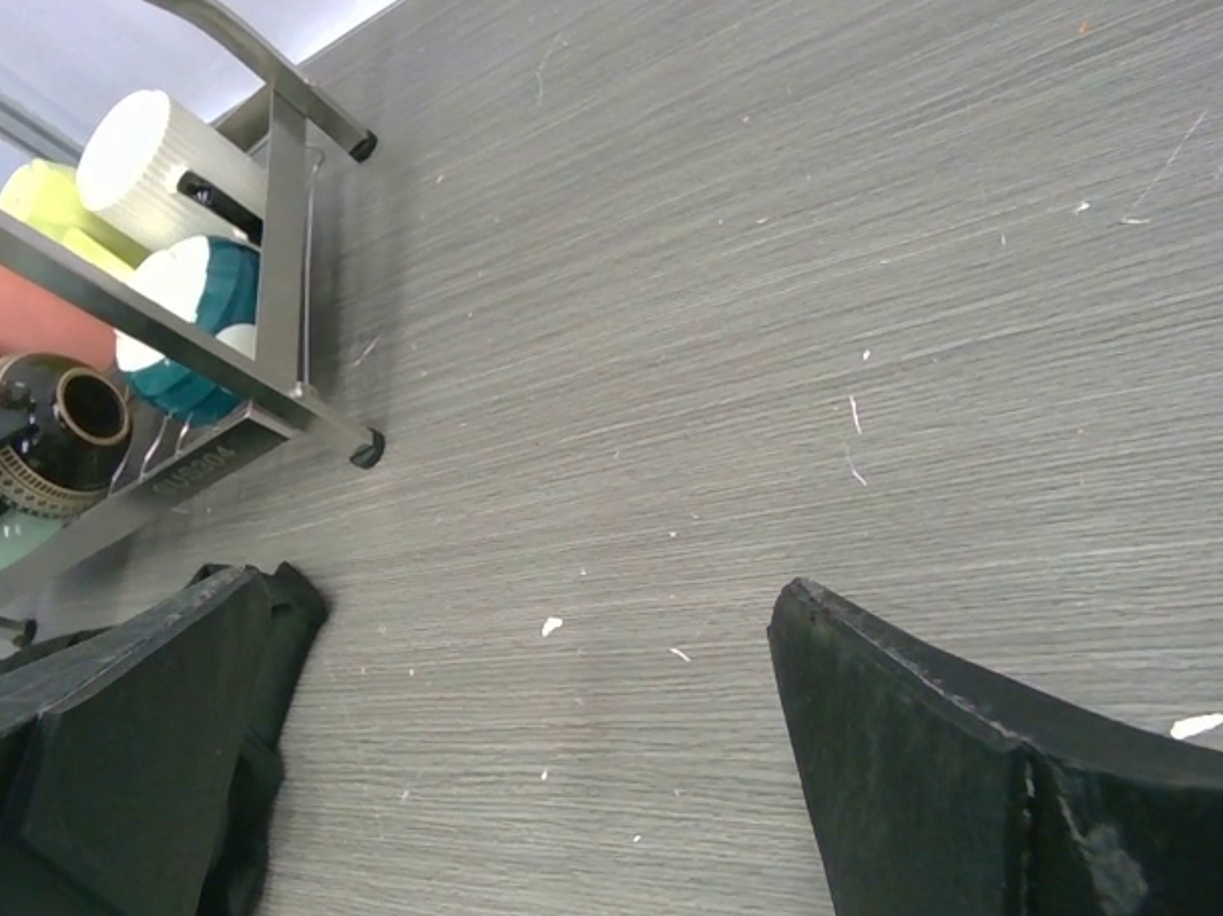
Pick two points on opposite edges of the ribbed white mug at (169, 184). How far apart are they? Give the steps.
Physical span ≈ 8.1 cm
Opposite edges: (131, 236), (211, 128)
Span in the image = √((211 - 131)² + (236 - 128)²) = 134 px
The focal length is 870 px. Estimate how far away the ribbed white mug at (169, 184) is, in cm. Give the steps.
Depth = focal length × physical span / span in the image = 870 × 8.1 / 134 = 52.6 cm
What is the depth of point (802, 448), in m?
0.338
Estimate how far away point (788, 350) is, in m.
0.357
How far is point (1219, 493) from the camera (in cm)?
25.3
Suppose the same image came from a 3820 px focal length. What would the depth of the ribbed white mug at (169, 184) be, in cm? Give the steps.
Depth = focal length × physical span / span in the image = 3820 × 8.1 / 134 = 230.9 cm
